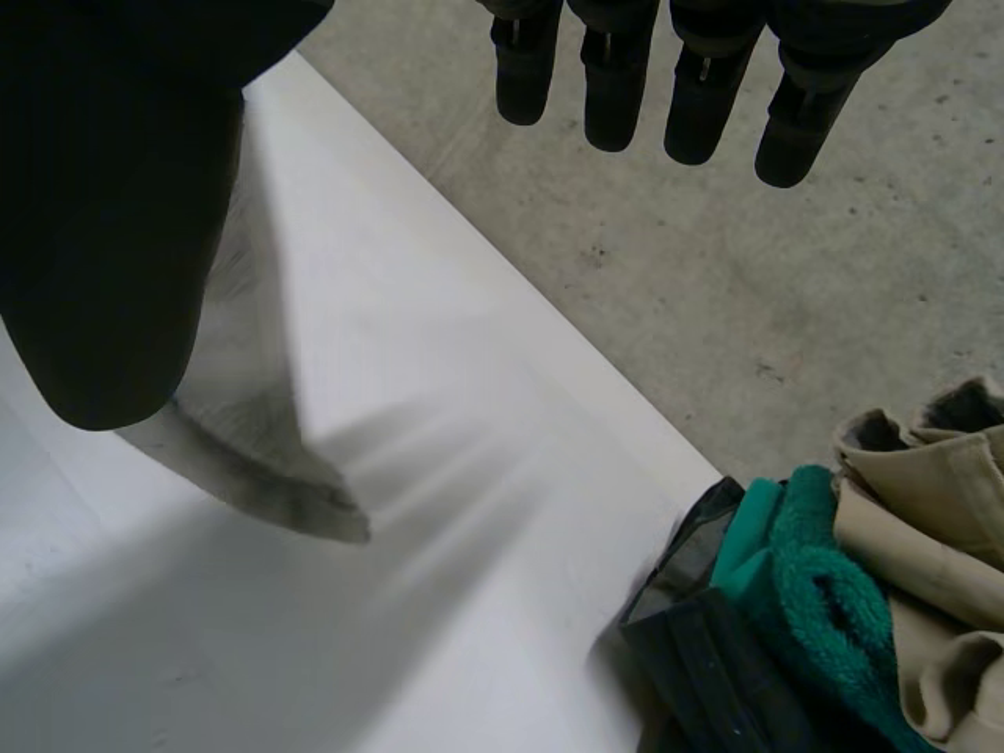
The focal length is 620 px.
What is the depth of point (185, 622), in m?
0.173
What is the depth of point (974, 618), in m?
0.189
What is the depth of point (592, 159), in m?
0.639
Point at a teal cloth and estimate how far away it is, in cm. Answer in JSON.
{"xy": [818, 611], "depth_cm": 20.8}
